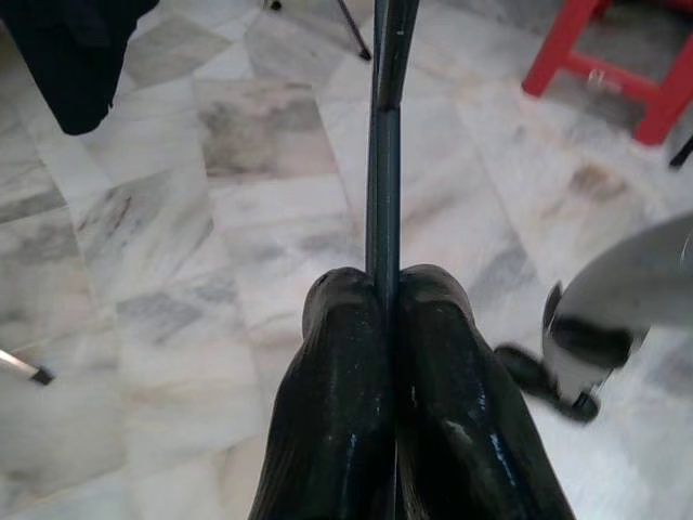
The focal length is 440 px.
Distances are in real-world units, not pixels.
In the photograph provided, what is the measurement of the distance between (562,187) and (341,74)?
2.112 feet

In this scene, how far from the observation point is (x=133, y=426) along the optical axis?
84.1 cm

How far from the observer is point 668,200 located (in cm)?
94.2

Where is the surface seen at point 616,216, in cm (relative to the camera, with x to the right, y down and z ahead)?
(58.0, -9.2, 94.0)

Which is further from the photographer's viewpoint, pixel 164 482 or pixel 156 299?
pixel 156 299

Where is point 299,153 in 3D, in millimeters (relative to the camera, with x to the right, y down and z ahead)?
(-124, -261, 1078)

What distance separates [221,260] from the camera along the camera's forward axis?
97.1cm

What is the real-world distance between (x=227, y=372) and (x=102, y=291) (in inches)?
13.93

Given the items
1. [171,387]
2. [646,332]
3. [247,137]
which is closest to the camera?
[646,332]

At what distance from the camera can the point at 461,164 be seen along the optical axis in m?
1.038

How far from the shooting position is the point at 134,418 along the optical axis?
847 millimetres

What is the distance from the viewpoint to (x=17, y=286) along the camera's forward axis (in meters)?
0.988

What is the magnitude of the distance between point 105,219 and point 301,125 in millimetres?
530

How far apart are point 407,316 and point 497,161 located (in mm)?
1045

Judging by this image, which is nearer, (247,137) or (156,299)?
(156,299)

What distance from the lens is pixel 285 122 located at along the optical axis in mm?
1123

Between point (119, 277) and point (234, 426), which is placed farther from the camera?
point (119, 277)

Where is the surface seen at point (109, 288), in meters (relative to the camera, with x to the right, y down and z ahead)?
(-0.533, 0.067, 0.963)

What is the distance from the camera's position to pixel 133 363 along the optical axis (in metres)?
0.891

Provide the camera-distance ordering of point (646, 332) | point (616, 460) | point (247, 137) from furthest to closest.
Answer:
1. point (247, 137)
2. point (616, 460)
3. point (646, 332)

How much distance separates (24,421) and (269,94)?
3.057 ft

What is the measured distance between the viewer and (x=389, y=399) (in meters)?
0.061

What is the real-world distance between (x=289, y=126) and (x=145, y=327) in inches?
23.38
